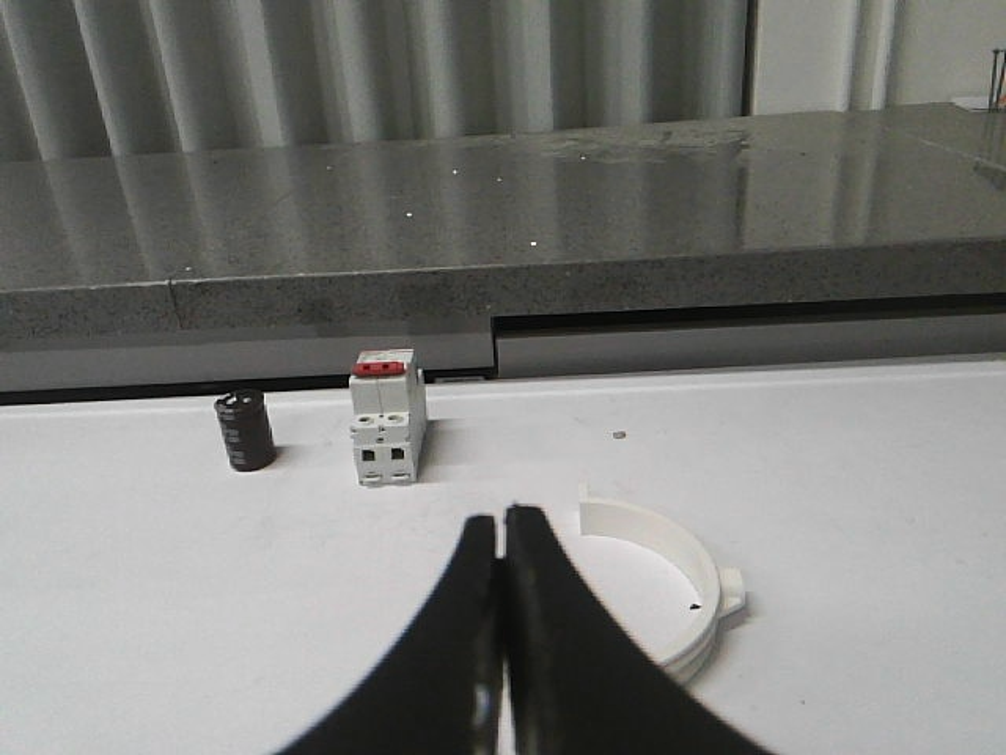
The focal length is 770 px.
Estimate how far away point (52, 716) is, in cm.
33.7
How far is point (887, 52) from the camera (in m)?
1.02
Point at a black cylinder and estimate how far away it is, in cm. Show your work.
Position in the image: (242, 416)
Endpoints: (236, 390), (256, 469)
Size in pixels = √((256 - 236)² + (469 - 390)²) = 81 px
Actual size ≈ 5.3 cm
Distance = focal length × actual size / size in pixels = 770 × 5.3 / 81 = 50.4 cm
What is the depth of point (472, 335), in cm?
59.0
